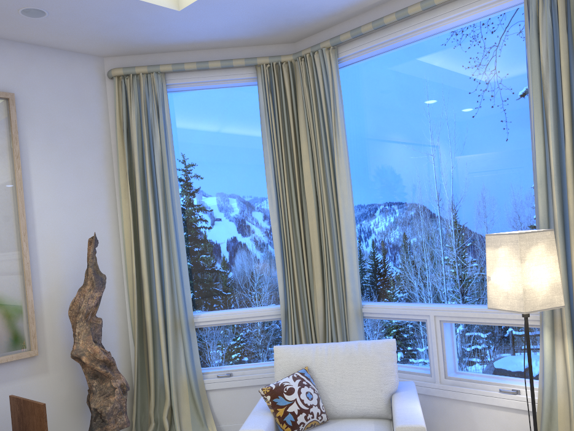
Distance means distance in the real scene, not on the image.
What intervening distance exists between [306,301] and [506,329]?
1.23 meters

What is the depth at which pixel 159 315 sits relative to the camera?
131 inches

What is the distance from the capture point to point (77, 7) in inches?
109

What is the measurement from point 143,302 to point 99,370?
529mm

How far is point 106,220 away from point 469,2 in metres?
2.39

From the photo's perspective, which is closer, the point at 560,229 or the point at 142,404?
the point at 560,229

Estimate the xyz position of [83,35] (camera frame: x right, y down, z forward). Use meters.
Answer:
(-1.15, -1.01, 3.11)

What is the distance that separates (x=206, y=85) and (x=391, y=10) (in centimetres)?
123

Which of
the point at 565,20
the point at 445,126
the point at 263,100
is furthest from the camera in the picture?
the point at 263,100

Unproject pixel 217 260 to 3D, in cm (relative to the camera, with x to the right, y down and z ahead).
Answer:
(-45, 29, 354)

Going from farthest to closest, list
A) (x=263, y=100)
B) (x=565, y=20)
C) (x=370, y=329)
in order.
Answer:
(x=263, y=100) > (x=370, y=329) > (x=565, y=20)

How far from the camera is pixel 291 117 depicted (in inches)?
136

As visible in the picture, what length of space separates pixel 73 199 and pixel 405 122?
1.99 meters

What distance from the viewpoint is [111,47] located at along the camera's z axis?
3.34 meters

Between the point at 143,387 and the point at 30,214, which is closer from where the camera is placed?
the point at 30,214

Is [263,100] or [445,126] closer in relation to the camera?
[445,126]

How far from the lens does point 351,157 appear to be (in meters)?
3.35

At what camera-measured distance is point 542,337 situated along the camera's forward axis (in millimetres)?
2498

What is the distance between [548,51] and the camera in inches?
94.2

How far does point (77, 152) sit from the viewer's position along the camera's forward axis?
330cm

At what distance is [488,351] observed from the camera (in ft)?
8.92

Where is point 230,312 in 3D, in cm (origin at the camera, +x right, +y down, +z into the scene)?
(-37, 62, 348)

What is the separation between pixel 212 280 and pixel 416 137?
1558 millimetres
